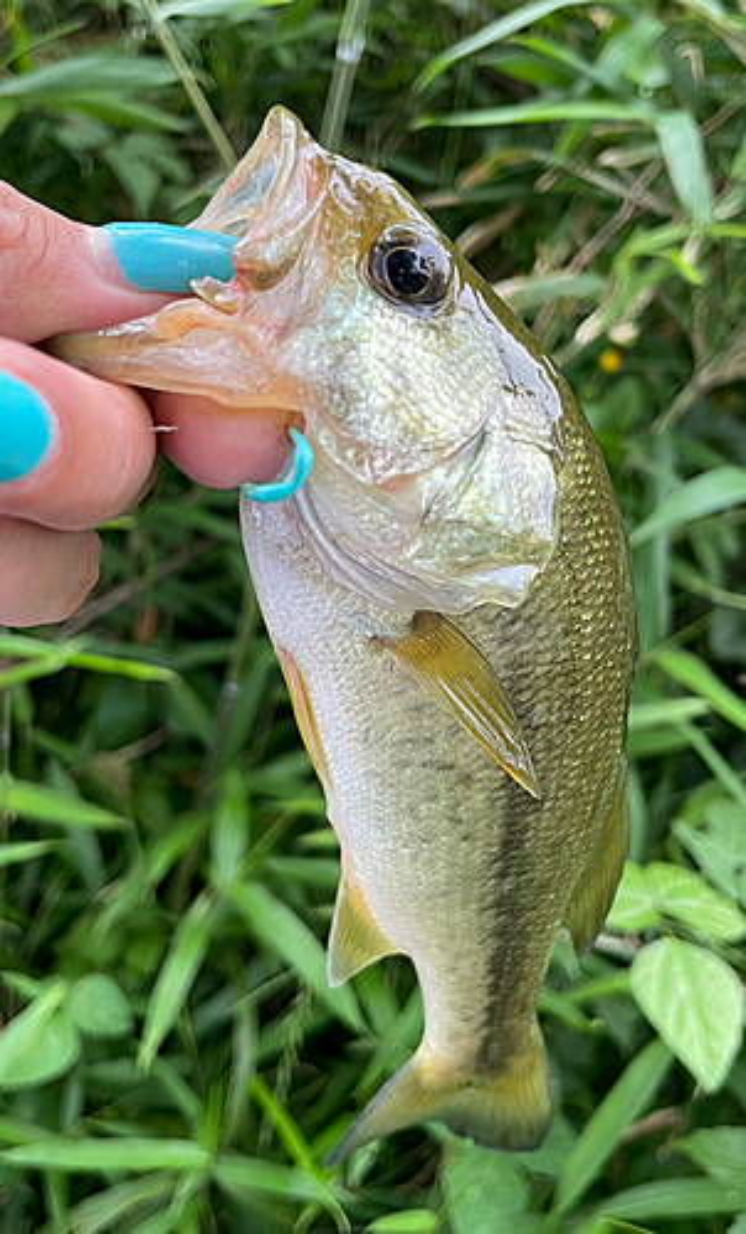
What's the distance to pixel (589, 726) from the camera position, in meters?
0.230m
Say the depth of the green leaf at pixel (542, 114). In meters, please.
0.294m
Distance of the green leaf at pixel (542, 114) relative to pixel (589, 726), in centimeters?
15.0cm
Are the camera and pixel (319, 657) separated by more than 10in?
nope
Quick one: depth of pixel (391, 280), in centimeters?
19.6cm
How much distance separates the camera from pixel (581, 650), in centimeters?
22.5cm
